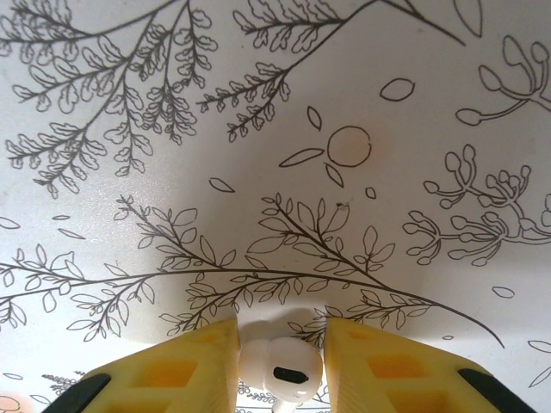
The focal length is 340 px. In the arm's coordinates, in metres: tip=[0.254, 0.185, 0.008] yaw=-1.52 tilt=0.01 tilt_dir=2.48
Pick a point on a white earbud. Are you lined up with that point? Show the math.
White earbud: pixel (284, 366)
Where the gripper would land: (282, 334)
Offset right in the image ≈ 0.000 m
Offset up in the image ≈ 0.000 m
Image right, in the arm's axes = (cos(yaw), sin(yaw)) = (cos(-1.52), sin(-1.52)) = (0.051, -0.999)
Image up, in the arm's axes = (-sin(yaw), cos(yaw)) = (0.999, 0.051)
Move = offset right · image right + offset up · image up = 0.000 · (0.051, -0.999) + 0.000 · (0.999, 0.051) = (0.000, 0.000) m
Target = tip + move = (0.254, 0.185) + (0.000, 0.000) = (0.254, 0.185) m
Distance to move = √(0.000² + 0.000²) = 0.000 m
Lined up (within 0.02 m)? 0.000 < 0.02, so yes
